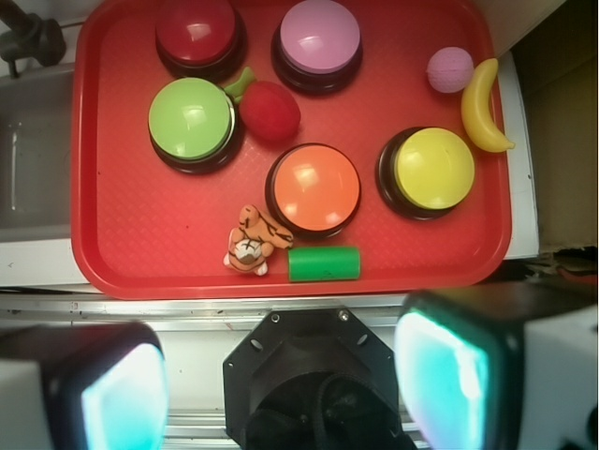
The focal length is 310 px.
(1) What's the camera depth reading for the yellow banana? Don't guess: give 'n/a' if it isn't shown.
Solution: 27.3 centimeters
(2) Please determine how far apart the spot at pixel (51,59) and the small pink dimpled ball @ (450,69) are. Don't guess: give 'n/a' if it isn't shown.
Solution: 39.0 centimeters
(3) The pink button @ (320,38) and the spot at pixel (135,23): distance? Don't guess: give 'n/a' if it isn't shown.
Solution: 18.9 centimeters
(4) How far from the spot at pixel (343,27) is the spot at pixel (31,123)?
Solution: 32.5 centimeters
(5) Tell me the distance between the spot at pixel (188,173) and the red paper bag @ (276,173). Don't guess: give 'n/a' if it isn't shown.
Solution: n/a
